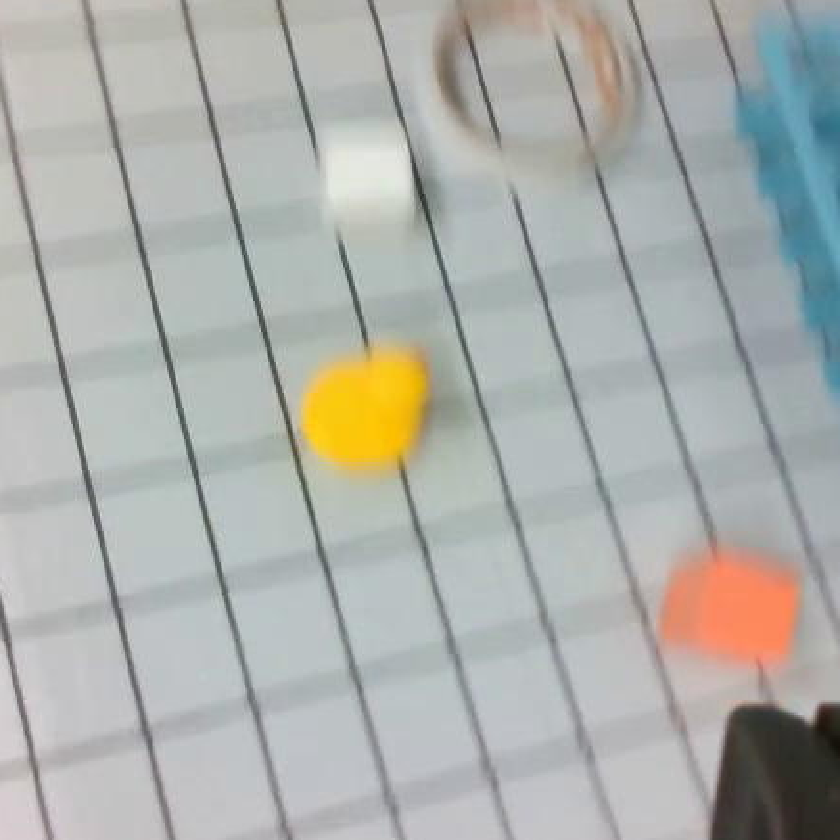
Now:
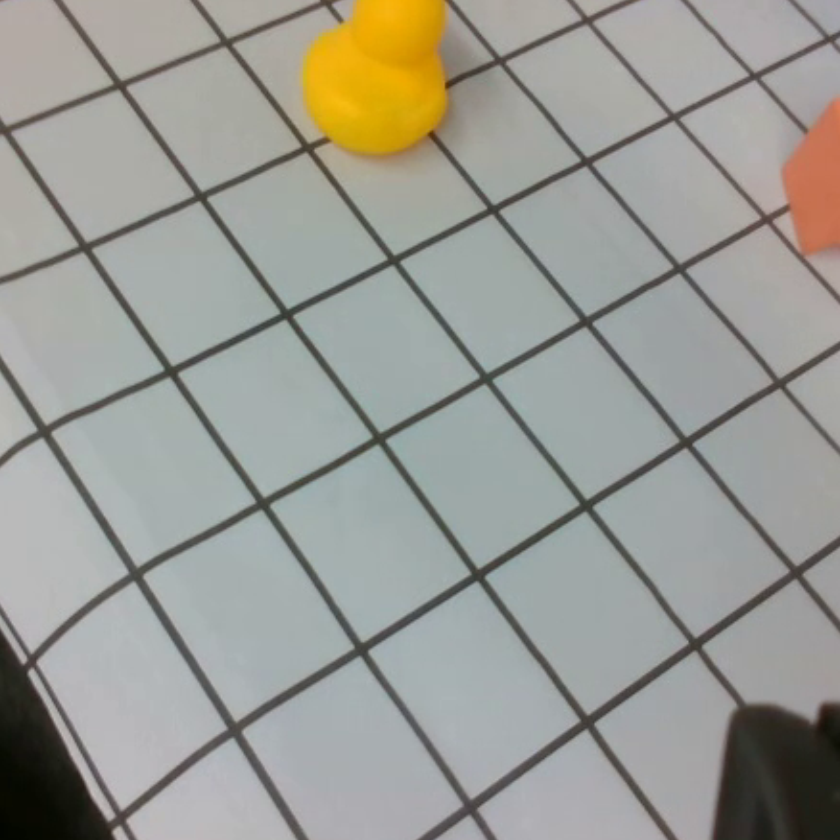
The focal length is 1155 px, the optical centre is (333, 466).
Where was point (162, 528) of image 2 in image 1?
[70, 747]
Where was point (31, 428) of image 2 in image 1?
[3, 637]
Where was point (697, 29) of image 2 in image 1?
[658, 423]
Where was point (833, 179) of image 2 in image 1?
[690, 619]
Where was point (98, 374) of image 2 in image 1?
[66, 606]
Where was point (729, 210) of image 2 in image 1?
[613, 598]
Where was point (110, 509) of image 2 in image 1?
[38, 720]
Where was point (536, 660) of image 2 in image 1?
out of view
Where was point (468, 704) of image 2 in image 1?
out of view
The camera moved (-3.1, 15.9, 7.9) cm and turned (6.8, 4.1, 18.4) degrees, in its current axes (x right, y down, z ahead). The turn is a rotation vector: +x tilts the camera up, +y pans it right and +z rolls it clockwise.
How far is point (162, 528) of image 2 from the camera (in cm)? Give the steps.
Same point in image 1: (70, 747)
Lens distortion: small
Without the rotation = (70, 747) rotated by (-6.8, -4.1, -18.4) degrees = (102, 989)
Shift in y = 989 − 528 = 461 px
Pixels from centre = 989 − 466 = 523 px
Depth = (focal length × move down − pixels from centre × move ahead) / shift = (1155 × 15.9 − 523 × 7.9) / 461 = (18364.5 − 4131.7) / 461 = 14232.8 / 461 = 30.9 cm
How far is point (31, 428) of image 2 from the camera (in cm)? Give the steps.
Same point in image 1: (3, 637)
Lens distortion: small
Without the rotation = (3, 637) rotated by (-6.8, -4.1, -18.4) degrees = (-1, 899)
Shift in y = 899 − 428 = 471 px
Pixels from centre = 899 − 466 = 433 px
Depth = (focal length × move down − pixels from centre × move ahead) / shift = (1155 × 15.9 − 433 × 7.9) / 471 = (18364.5 − 3420.7) / 471 = 14943.8 / 471 = 31.7 cm
